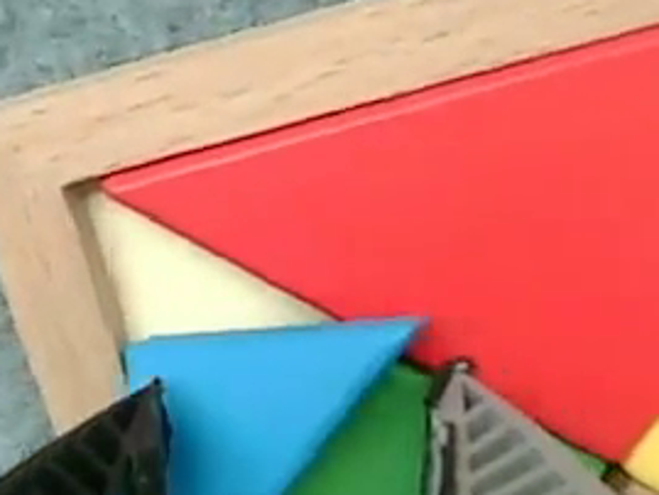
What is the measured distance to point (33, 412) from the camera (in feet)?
0.44

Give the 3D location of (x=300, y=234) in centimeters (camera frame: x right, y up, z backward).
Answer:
(-0.3, 0.1, -12.0)

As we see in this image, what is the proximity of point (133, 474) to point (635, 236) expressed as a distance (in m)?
0.06

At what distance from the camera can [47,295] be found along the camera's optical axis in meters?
0.12

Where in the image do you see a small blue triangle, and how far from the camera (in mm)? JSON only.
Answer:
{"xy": [241, 430], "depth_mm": 121}

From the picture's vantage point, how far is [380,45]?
0.12 m

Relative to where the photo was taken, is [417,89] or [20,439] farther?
[20,439]

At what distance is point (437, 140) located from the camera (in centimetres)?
11.8

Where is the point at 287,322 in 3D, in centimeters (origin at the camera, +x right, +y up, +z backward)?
(-0.5, -0.9, -13.0)

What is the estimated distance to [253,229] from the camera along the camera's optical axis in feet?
0.39

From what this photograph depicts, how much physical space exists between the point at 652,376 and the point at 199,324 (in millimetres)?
52

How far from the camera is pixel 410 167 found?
4.66 inches

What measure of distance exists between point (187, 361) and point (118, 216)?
0.059ft

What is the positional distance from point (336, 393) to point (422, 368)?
13 millimetres

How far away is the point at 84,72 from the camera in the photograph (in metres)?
0.12

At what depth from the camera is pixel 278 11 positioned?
121 mm
